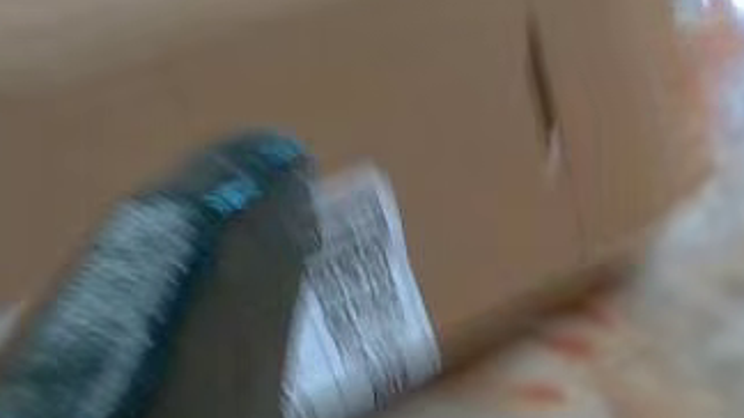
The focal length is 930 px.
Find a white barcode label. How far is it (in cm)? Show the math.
Location: (363, 343)
Endpoints: (361, 414), (368, 166)
Size in the image = √((368 − 361)² + (414 − 166)²) = 248 px
Real size ≈ 6.9 cm
Depth = focal length × real size ÷ size in the image = 930 × 6.9 ÷ 248 = 25.9 cm
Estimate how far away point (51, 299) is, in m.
0.06
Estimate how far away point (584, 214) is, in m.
0.28
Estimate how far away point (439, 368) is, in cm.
26.5
